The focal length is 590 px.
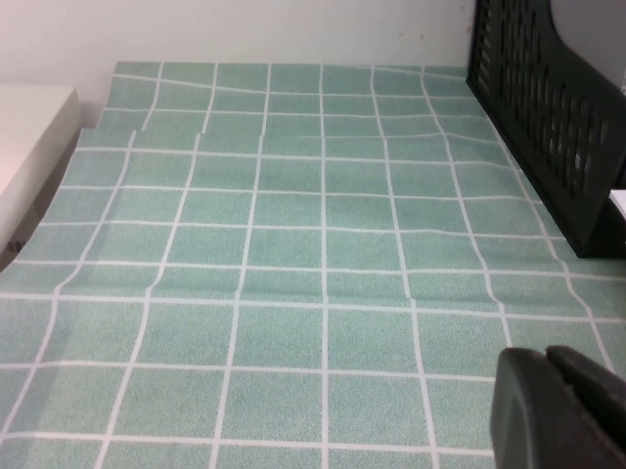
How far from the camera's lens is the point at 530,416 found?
8.9cm

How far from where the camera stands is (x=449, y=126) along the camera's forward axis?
1.636 ft

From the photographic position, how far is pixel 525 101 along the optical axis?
0.444 meters

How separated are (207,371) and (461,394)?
0.124 metres

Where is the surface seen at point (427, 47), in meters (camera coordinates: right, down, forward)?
(0.107, -0.182, 0.562)

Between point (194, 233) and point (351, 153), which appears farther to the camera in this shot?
point (351, 153)

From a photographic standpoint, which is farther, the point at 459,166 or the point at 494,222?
the point at 459,166

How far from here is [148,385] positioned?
0.289 metres

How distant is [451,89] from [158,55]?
27.2 centimetres

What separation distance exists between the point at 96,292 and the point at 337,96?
293mm

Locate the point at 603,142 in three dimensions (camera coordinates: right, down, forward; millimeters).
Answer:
(165, -56, 343)

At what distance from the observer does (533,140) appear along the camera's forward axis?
0.434 metres

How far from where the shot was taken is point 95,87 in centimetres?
56.9

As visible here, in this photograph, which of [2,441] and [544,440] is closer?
[544,440]

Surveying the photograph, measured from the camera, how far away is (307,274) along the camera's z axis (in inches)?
13.93

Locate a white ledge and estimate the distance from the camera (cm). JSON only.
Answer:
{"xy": [30, 147], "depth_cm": 45.6}

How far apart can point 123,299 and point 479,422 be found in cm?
19.8

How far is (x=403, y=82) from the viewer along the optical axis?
0.558 meters
